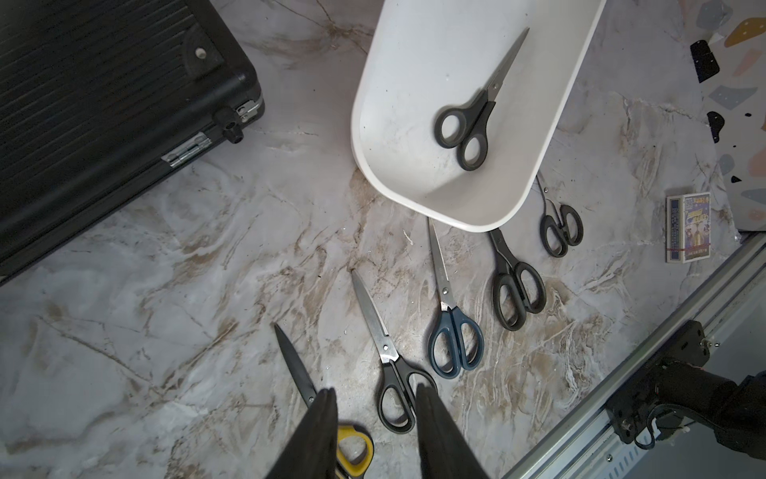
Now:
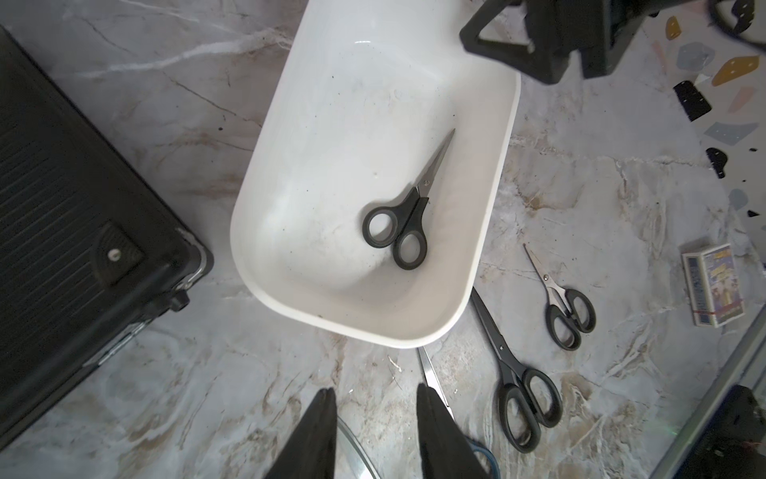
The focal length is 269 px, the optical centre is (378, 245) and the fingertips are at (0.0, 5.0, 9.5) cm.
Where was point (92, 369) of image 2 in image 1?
[162, 175]
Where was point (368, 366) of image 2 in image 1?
[385, 234]
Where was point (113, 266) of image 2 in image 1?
[200, 63]
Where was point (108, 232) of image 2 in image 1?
[196, 31]
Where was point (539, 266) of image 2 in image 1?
[541, 180]
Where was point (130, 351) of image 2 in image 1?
[186, 176]
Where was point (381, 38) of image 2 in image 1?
out of view
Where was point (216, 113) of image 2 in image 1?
out of view
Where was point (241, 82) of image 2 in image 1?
out of view
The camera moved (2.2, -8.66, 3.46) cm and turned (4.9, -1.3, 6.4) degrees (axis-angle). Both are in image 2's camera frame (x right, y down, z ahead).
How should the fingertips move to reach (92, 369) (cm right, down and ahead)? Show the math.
Same point in image 1: (162, 175)
Lens distortion: small, but non-square pixels can throw off triangulation
Estimated depth: about 16.9 cm
Right of the camera: about -18.1 cm
Down from the camera: about 7.3 cm
From the fingertips = (right, down, depth) - fingertips = (-18.1, 7.3, 16.9) - (0.0, 5.0, 9.5) = (-18.1, 2.3, 7.4) cm
Between the fingers? no
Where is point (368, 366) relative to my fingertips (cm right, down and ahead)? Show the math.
Same point in image 1: (385, 234)
Lens distortion: small, but non-square pixels can throw off triangulation
Estimated depth: about 23.3 cm
Right of the camera: about -0.9 cm
Down from the camera: about 9.8 cm
From the fingertips = (right, down, depth) - fingertips = (-0.9, 9.8, 23.3) - (0.0, 5.0, 9.5) = (-0.9, 4.8, 13.8) cm
Between the fingers? no
